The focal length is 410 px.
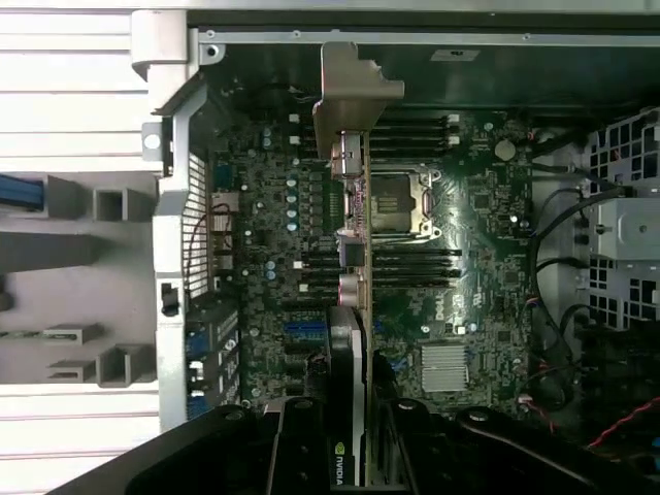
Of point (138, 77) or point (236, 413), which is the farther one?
point (138, 77)

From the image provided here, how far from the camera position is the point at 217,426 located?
9.3cm

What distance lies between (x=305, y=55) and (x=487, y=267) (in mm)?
261

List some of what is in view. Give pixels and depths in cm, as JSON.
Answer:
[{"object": "gpu", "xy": [357, 257], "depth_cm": 14.7}, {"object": "motherboard", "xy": [475, 206], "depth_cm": 39.6}]

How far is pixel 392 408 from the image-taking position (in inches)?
4.14

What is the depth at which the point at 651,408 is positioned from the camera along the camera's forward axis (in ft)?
1.06

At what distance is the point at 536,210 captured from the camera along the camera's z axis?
0.41 metres

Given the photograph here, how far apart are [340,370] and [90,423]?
392 millimetres

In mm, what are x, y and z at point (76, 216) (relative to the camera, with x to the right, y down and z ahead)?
(-250, -36, 398)

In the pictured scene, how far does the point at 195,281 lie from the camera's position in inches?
12.42

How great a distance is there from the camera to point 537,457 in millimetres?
84

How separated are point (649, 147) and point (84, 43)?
0.53m

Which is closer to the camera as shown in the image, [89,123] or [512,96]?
[512,96]

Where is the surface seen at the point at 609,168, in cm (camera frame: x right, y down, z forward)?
(26.6, -7.9, 38.0)

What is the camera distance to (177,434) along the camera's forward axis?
0.09 m

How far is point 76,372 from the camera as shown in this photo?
384 millimetres

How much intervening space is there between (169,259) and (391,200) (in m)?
0.22

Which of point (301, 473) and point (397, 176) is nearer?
point (301, 473)
